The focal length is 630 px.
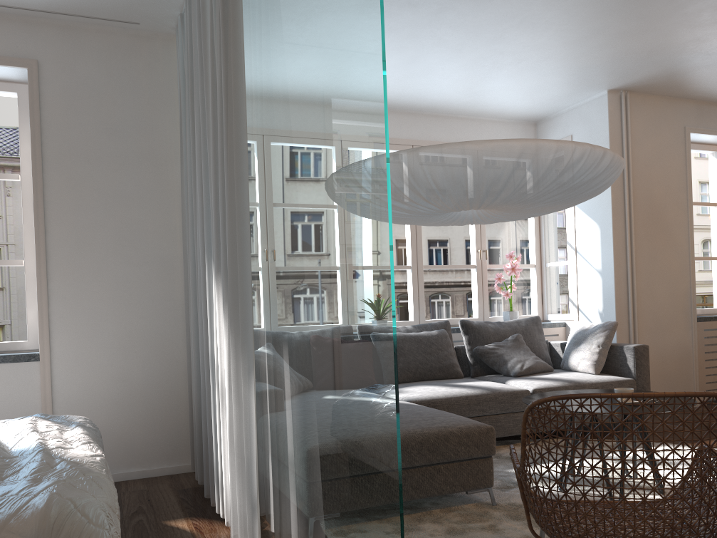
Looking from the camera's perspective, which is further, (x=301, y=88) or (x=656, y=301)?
(x=656, y=301)

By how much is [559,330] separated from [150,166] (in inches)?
154

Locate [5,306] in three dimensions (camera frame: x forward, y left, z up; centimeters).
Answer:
(5481, 3084, -325)

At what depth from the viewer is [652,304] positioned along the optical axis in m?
5.54

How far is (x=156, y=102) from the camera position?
406 cm

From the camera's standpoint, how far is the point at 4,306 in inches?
2158

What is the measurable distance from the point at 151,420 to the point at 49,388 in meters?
0.62

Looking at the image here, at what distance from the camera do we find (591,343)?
4906 millimetres

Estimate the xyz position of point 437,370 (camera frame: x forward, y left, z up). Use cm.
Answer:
(474, -60, -77)

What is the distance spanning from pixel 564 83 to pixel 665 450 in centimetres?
414

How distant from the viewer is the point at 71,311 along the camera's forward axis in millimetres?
3769

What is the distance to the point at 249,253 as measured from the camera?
2.41m

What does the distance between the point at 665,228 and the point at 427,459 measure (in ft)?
12.8

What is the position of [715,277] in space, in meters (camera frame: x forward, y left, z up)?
(25.40, -14.34, -0.36)

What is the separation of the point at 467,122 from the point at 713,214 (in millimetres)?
23950

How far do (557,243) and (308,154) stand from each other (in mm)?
52296

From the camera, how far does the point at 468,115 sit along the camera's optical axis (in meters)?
6.06

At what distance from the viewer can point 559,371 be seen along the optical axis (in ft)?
16.4

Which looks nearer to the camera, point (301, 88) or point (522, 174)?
point (301, 88)

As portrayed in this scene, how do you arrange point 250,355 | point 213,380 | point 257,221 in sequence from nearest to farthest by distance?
point 250,355 < point 257,221 < point 213,380

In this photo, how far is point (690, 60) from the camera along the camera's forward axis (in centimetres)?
491

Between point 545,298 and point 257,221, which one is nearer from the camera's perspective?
point 257,221

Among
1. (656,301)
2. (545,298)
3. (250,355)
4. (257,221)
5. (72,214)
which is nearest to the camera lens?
(250,355)
